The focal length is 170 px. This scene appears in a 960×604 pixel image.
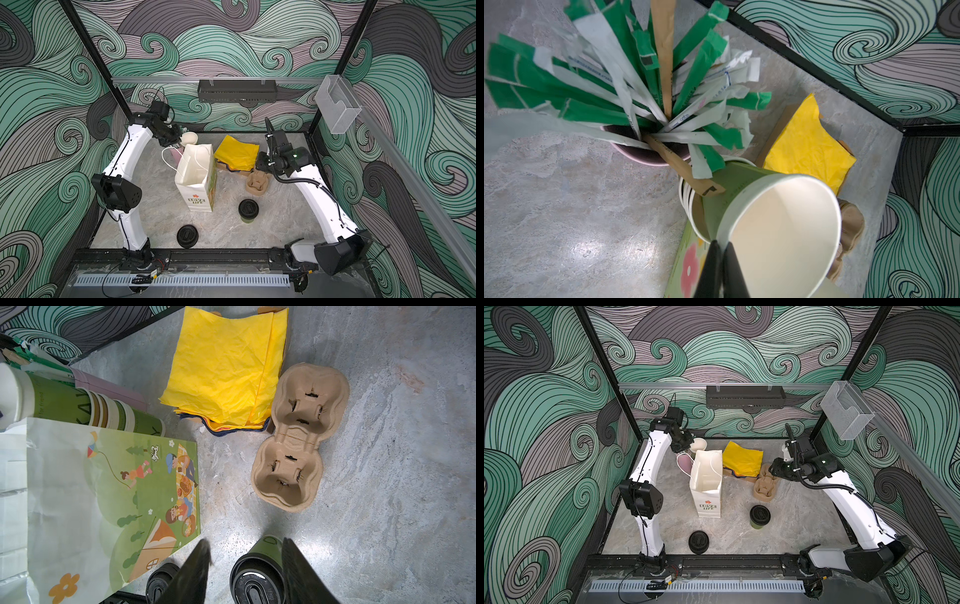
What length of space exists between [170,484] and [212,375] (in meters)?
0.228

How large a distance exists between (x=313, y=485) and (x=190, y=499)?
0.258m

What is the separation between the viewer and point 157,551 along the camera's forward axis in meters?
0.286

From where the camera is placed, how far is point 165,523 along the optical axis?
305 millimetres

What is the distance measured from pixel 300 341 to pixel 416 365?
198 millimetres

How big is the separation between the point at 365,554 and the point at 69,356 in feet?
3.419

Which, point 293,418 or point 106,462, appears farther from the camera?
point 293,418

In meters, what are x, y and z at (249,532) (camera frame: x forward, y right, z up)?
(0.361, 0.017, -0.159)

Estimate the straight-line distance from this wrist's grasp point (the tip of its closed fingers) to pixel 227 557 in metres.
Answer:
0.328

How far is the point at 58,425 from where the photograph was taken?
185 millimetres

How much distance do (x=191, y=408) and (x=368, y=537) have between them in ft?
1.301

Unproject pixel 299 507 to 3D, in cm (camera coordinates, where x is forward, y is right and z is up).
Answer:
(25.7, 8.8, -7.8)

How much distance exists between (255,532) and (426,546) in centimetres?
28.2

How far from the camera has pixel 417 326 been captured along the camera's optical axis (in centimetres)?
28.1

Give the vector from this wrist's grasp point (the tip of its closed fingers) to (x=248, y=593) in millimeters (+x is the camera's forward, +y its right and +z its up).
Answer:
(138, 8, -131)

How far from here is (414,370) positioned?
0.280m

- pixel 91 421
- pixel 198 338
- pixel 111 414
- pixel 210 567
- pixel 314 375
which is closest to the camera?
pixel 314 375

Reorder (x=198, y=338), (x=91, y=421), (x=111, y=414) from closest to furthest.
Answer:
1. (x=91, y=421)
2. (x=111, y=414)
3. (x=198, y=338)

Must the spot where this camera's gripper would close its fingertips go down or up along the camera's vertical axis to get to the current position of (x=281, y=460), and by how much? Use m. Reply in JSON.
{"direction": "up", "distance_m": 0.039}

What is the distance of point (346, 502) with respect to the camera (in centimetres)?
30.4

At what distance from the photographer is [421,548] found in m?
0.268

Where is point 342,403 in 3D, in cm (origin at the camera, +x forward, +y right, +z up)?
(24.3, 14.5, 6.7)

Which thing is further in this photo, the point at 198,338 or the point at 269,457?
the point at 198,338

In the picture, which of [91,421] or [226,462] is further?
[226,462]

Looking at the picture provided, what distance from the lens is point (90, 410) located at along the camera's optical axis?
27.8 cm

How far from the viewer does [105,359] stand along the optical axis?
0.536 metres

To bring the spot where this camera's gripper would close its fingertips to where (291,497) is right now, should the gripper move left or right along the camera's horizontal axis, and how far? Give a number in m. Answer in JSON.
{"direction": "right", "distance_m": 0.080}
